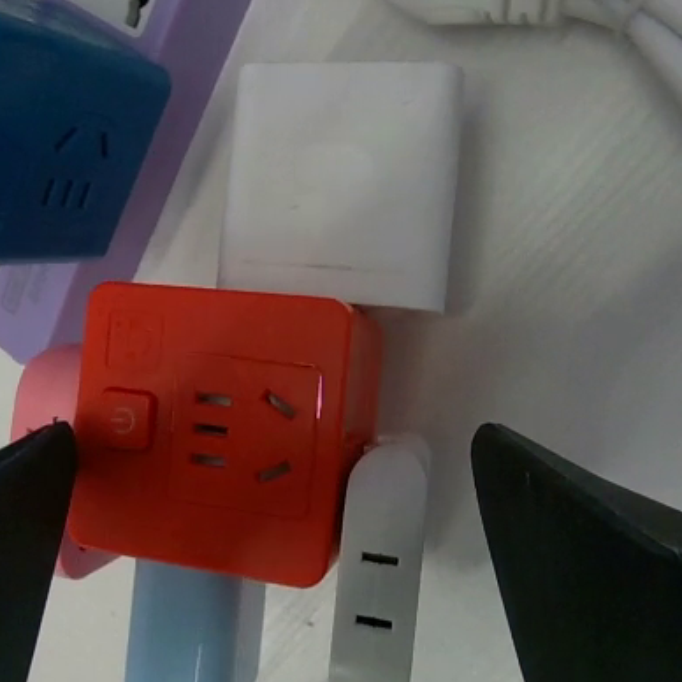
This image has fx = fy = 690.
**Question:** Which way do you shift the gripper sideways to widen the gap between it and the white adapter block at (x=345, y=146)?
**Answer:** left

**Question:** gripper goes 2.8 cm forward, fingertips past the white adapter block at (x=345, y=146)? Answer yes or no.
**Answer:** no

